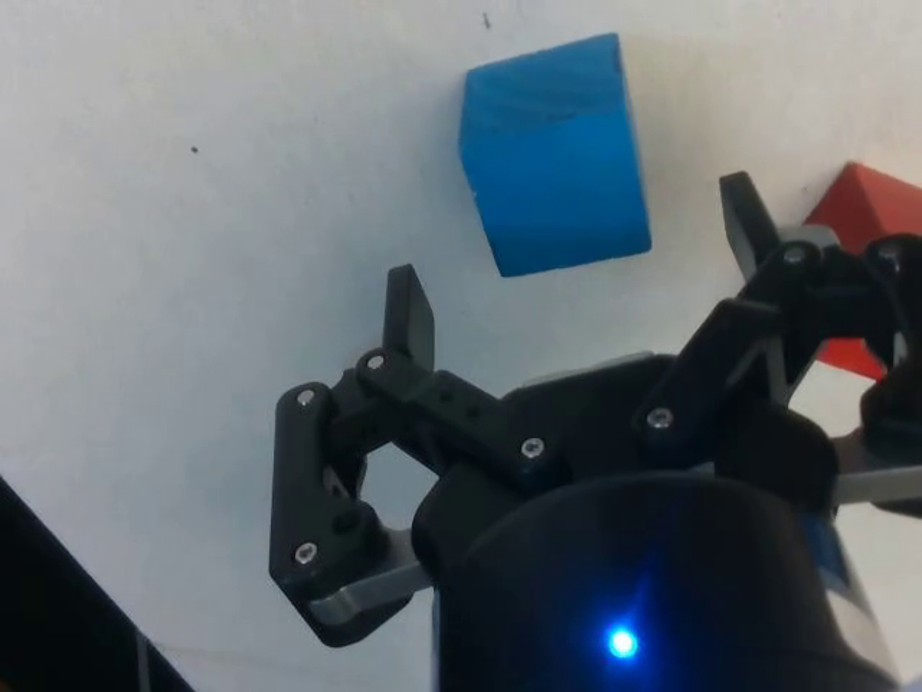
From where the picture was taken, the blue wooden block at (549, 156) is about 25cm away.
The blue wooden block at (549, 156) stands 5cm high.
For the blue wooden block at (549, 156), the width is 5cm.
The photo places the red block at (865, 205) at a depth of 28cm.
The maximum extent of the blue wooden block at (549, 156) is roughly 7cm.
